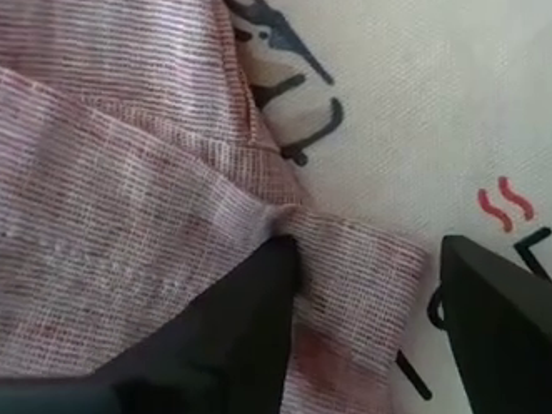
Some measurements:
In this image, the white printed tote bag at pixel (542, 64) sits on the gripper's right.
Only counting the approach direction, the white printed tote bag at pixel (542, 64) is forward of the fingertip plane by 6mm.
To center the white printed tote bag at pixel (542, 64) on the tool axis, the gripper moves 33mm right and 41mm up.
